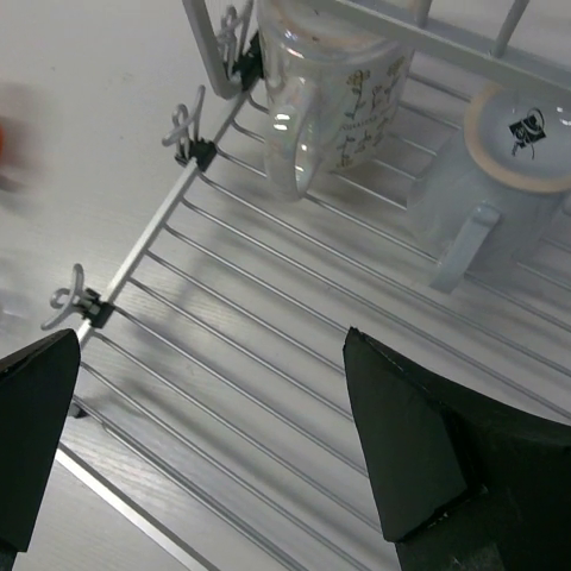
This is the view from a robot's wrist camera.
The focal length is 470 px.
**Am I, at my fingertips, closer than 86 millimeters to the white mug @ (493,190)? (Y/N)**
N

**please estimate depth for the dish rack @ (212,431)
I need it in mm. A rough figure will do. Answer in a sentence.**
In this image, the depth of the dish rack is roughly 357 millimeters.

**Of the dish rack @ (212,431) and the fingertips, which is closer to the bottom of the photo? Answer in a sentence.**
The dish rack @ (212,431) is closer to the bottom edge than the fingertips.

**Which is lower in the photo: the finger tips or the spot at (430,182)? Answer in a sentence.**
In the photo, the finger tips appear lower than the spot at (430,182).

